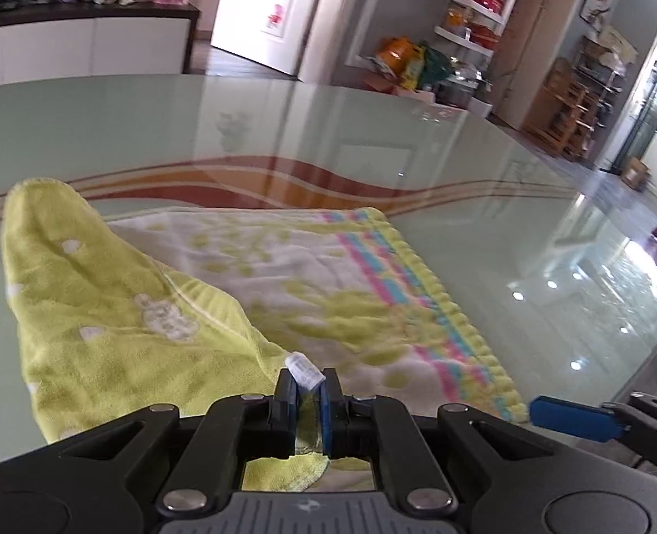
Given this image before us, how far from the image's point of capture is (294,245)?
1.032 ft

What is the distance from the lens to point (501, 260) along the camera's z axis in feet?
1.31

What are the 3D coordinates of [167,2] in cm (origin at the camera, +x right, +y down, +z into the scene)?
(-66.9, -114.5, 143.4)

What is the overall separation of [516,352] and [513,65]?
390.0 centimetres

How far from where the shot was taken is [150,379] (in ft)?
0.58

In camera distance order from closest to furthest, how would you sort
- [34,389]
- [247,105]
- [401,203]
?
[34,389] → [401,203] → [247,105]

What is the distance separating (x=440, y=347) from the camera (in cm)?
27.6

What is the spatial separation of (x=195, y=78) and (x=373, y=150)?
0.30 metres

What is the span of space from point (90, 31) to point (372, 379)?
5.460 feet

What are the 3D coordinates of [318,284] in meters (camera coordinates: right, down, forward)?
(-0.007, 0.012, 0.289)

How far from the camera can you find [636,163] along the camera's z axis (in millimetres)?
4150

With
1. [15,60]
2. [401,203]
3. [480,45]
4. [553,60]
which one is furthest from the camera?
[553,60]

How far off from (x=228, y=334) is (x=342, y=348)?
74 mm

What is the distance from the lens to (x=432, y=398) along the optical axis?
240mm

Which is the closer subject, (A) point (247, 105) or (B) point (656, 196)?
(A) point (247, 105)

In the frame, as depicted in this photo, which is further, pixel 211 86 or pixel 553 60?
pixel 553 60

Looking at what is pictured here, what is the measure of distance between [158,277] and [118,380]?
7.8 cm

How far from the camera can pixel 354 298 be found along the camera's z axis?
0.29m

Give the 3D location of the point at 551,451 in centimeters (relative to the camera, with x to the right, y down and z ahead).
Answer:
(4.4, 3.5, 6.7)

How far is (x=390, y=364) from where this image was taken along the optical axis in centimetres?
25.1

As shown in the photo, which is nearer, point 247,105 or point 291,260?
point 291,260

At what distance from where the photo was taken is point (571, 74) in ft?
10.85

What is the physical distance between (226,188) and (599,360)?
37.5cm
